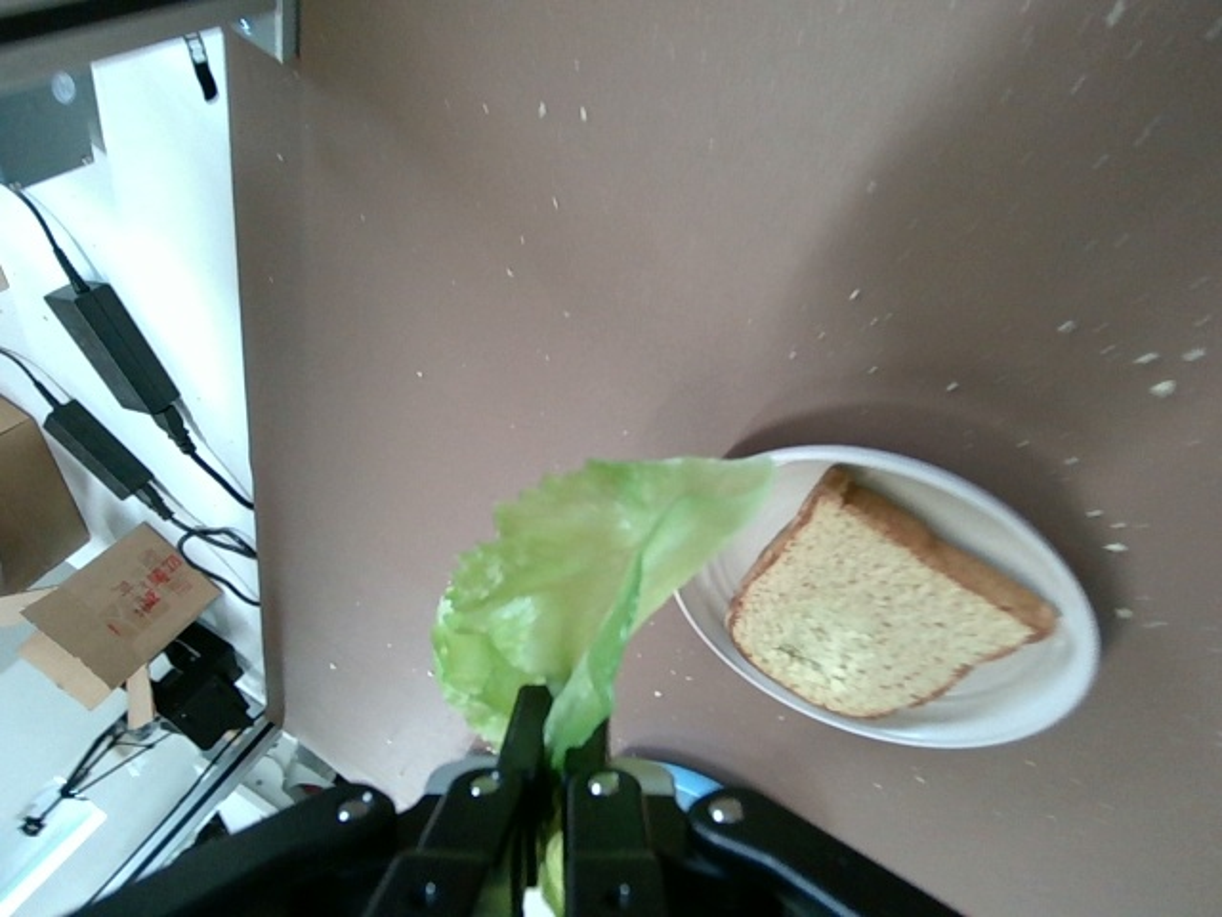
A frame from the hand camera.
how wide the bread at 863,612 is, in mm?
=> 109 mm
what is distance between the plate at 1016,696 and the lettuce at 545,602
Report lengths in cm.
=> 29.1 cm
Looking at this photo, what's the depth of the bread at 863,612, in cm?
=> 35.2 cm
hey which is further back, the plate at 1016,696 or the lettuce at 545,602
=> the plate
